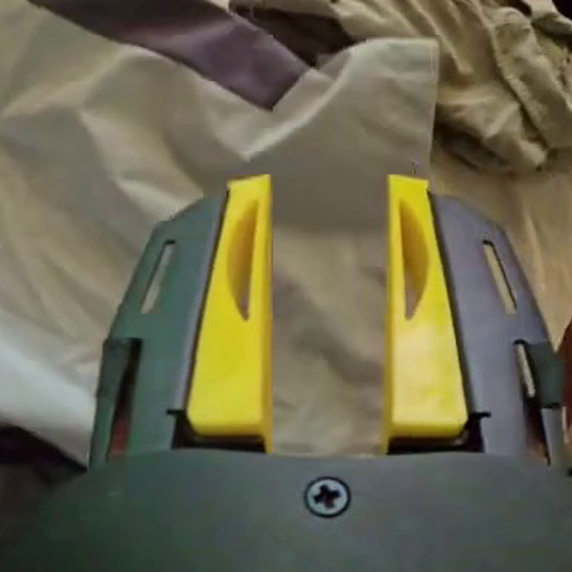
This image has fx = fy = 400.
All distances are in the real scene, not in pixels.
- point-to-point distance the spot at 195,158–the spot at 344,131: 119 mm.
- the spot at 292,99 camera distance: 298 mm.
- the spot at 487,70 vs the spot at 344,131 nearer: The spot at 344,131.
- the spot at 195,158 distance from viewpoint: 303 mm.
